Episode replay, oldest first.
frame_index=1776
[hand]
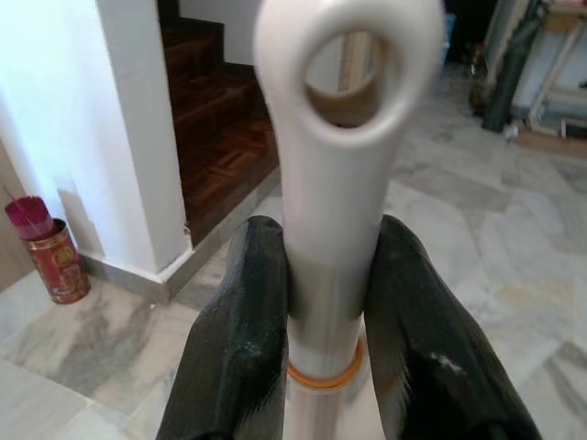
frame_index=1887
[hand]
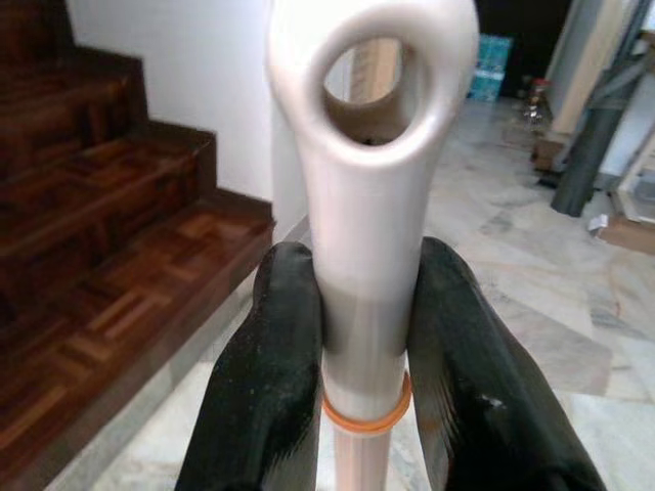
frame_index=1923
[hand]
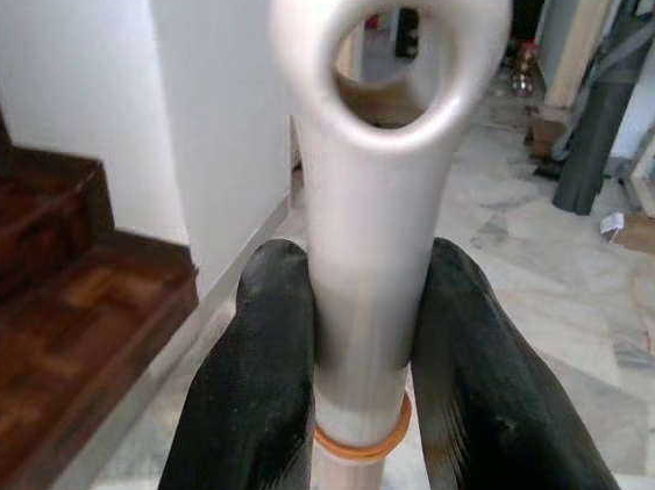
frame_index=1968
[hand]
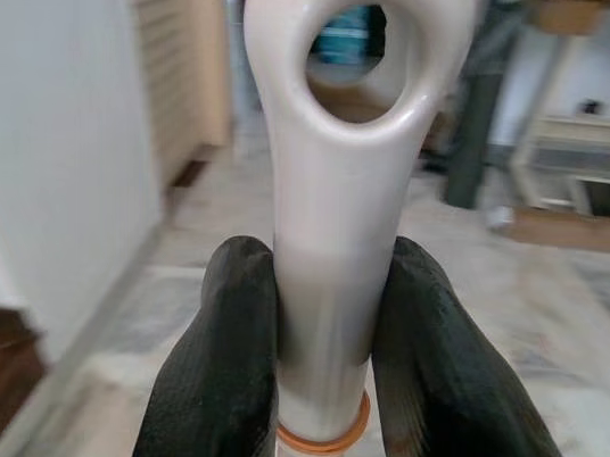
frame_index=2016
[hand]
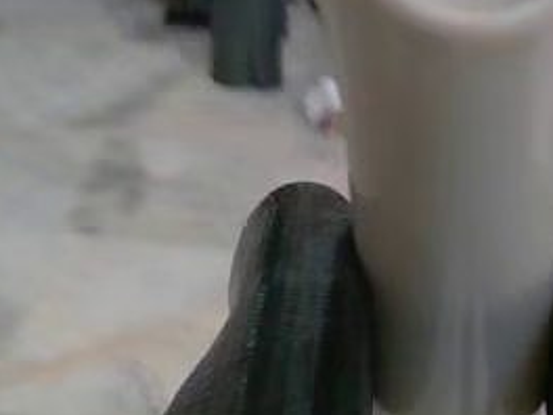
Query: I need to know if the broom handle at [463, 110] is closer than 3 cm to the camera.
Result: No
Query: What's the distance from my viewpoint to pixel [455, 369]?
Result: Roughly 8.3 cm
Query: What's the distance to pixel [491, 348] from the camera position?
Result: Roughly 8.1 cm
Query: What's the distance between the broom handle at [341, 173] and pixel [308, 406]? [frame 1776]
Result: Roughly 8.3 cm
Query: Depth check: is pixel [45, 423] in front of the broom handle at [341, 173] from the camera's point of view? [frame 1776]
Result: No
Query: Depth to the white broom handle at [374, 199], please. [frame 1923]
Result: Roughly 6.6 cm
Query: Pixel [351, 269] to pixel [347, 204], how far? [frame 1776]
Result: Roughly 1.8 cm
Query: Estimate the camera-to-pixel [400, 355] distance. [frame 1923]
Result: Roughly 9.1 cm
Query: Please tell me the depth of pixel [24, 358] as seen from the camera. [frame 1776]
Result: Roughly 88.8 cm
